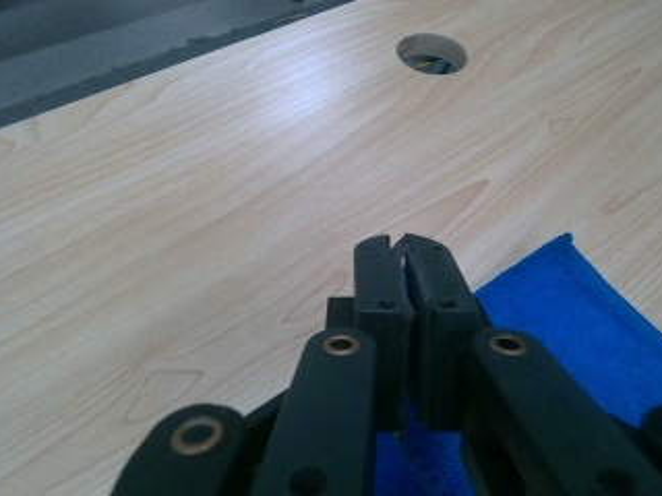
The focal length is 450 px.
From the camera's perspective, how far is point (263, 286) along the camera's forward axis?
0.656 ft

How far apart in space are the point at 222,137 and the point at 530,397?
22.8 centimetres

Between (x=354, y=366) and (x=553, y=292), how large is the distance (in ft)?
0.534

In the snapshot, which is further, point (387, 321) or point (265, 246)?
point (265, 246)

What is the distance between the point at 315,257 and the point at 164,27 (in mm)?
1382

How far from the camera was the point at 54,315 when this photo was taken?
0.623 feet

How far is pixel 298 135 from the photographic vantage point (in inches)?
10.05

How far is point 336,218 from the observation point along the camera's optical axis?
0.729ft

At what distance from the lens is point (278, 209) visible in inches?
8.85

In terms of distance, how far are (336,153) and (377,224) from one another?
5.2 centimetres

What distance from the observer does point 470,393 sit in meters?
0.074

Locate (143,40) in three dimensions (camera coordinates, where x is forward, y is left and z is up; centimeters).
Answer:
(129.3, 53.0, 59.0)

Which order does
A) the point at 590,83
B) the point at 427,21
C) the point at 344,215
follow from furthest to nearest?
the point at 427,21 > the point at 590,83 > the point at 344,215

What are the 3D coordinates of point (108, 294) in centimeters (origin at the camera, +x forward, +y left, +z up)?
(19.6, 9.5, -2.0)

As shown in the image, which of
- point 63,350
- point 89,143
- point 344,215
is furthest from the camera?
point 89,143

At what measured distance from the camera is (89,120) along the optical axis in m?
0.257

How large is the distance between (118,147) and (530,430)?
24.9cm

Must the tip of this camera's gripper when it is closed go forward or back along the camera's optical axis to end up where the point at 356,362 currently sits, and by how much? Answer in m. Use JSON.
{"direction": "back", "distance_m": 0.044}

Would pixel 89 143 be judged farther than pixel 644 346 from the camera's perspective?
Yes

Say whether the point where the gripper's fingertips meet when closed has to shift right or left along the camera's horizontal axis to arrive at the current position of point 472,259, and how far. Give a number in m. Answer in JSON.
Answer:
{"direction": "right", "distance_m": 0.052}

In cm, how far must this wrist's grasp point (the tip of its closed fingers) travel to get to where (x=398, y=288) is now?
2.3

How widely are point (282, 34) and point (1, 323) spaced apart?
241 mm

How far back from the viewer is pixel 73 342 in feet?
0.603

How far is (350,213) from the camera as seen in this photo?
22.4 cm

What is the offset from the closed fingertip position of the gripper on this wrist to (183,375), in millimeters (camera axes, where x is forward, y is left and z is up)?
(64, 72, -42)

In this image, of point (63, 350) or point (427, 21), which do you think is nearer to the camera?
point (63, 350)

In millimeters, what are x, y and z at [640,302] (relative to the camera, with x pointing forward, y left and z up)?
(199, -143, -25)
